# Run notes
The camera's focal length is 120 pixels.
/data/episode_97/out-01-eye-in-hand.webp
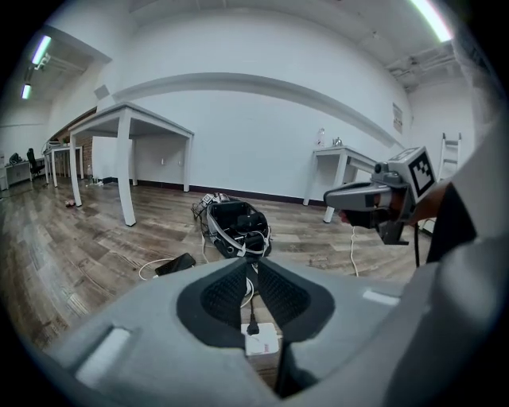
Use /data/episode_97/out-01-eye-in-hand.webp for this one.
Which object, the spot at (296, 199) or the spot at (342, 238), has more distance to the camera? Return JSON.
{"result": "spot at (296, 199)"}
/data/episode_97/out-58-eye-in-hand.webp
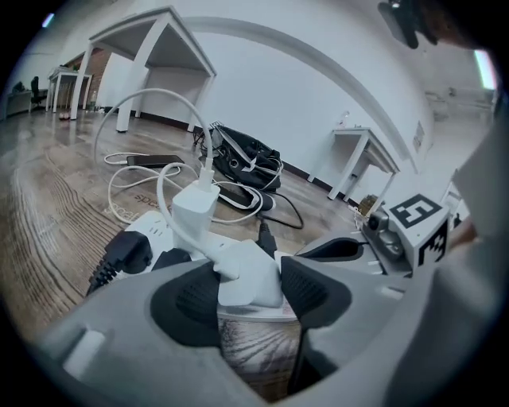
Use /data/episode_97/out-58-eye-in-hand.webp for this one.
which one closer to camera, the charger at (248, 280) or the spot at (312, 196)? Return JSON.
{"result": "charger at (248, 280)"}
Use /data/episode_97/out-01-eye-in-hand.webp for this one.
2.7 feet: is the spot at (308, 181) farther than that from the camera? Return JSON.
{"result": true}
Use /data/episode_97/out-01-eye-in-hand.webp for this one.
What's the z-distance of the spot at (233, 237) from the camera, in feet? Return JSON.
{"result_ft": 2.1}
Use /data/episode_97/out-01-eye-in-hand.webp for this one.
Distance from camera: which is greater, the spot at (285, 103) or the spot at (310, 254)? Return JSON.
{"result": "spot at (285, 103)"}
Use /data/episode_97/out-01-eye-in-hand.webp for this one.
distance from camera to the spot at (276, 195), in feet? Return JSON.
{"result_ft": 5.2}
